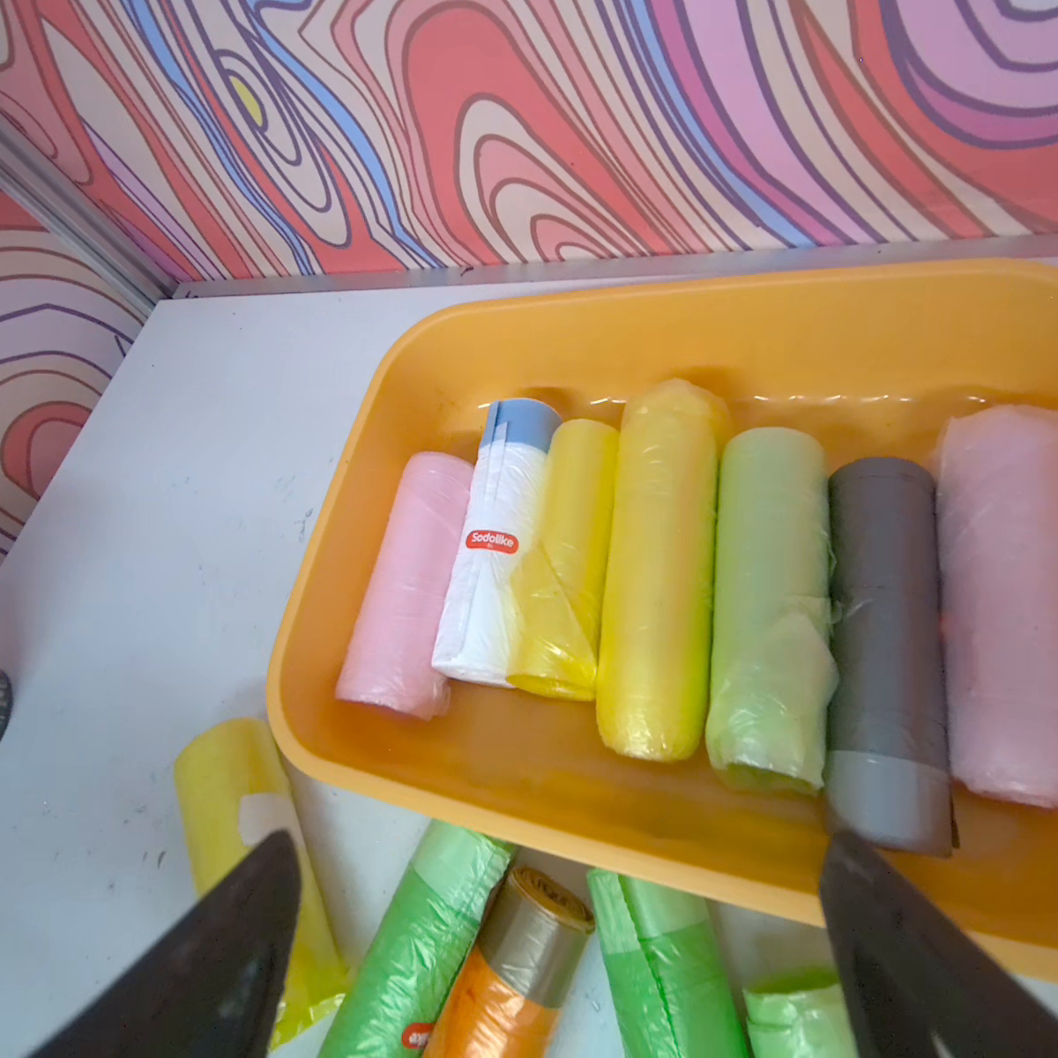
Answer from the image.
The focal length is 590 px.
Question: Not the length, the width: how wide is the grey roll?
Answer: ~0.041 metres

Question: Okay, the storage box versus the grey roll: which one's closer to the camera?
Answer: The grey roll

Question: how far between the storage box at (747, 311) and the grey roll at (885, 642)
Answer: ~0.160 metres

